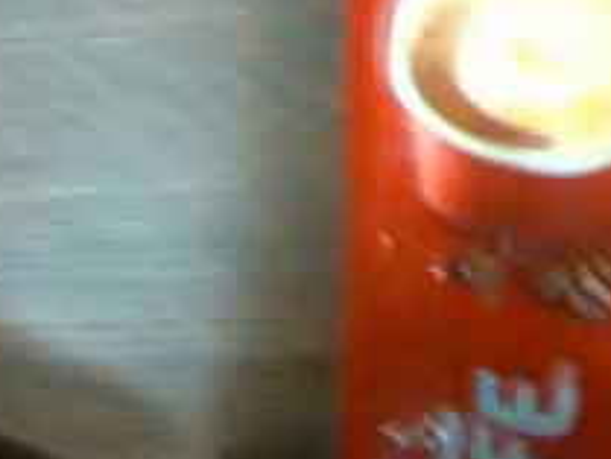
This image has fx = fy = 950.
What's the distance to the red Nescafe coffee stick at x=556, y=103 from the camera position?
2.2 in

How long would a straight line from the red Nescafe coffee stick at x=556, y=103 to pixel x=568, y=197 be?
0.3 in

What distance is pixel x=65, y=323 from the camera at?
3.8 in

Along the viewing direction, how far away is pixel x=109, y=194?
3.4 in

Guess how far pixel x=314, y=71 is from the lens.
3.0 in

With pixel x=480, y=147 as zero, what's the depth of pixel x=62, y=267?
1.3 in

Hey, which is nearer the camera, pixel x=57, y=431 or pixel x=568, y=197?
pixel x=568, y=197

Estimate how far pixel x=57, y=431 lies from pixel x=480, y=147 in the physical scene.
2.6 in

